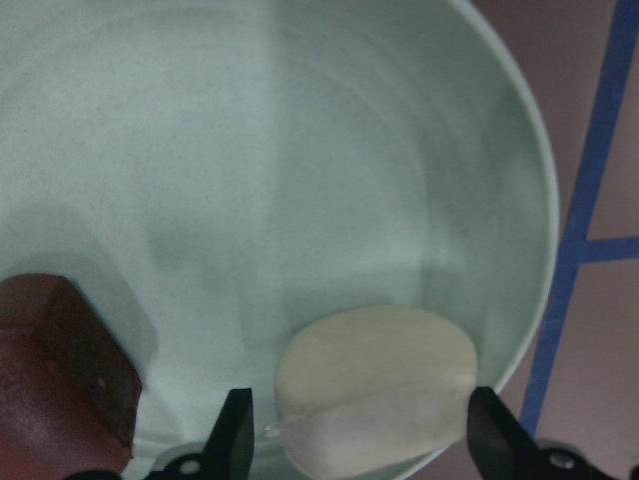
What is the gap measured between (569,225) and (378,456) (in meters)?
0.105

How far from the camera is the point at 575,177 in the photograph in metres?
0.158

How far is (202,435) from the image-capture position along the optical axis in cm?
17.7

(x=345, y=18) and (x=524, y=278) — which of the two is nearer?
(x=345, y=18)

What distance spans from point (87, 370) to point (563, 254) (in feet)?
0.540

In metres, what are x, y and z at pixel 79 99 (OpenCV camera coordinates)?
(-0.064, -0.037, 0.121)

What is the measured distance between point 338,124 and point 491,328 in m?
0.086

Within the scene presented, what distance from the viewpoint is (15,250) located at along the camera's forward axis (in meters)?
0.135

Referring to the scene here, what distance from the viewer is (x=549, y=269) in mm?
140

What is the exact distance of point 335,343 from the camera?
149 mm

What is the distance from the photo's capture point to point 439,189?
146 millimetres

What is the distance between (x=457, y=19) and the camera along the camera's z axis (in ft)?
0.353

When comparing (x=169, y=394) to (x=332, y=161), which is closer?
(x=332, y=161)

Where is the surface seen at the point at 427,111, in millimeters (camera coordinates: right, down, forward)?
(30, -36, 132)

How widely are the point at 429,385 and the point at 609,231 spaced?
9.5 centimetres

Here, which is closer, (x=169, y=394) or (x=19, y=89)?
(x=19, y=89)

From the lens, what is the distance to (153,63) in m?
0.120

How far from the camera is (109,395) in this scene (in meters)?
0.136

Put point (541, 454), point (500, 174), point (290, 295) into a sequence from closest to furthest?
point (541, 454) → point (500, 174) → point (290, 295)

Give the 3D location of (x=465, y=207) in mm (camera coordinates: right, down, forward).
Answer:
(45, -10, 147)

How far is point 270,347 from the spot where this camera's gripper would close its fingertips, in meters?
0.037

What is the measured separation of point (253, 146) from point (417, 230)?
0.197ft

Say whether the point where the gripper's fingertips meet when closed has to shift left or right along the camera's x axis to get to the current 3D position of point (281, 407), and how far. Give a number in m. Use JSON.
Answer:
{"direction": "left", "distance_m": 0.025}

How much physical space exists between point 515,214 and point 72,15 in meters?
0.130

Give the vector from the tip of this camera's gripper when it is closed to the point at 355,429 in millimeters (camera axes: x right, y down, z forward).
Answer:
(-3, -4, -27)

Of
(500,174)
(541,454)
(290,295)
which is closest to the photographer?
(541,454)

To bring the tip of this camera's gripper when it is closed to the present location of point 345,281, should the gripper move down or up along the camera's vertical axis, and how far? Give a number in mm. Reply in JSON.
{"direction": "up", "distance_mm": 44}
